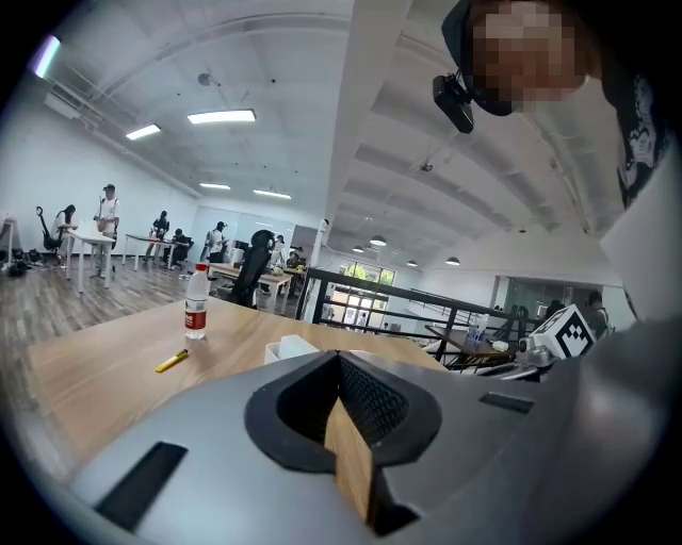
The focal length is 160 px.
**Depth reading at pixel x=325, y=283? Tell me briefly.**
Somewhere near 1.29 metres.

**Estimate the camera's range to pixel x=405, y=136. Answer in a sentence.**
The depth is 2.24 metres.

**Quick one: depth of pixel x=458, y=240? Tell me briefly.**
5.11 metres or so.

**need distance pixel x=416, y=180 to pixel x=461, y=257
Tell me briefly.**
roughly 3.60 metres

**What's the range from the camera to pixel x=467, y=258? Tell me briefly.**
4.78 metres or so.

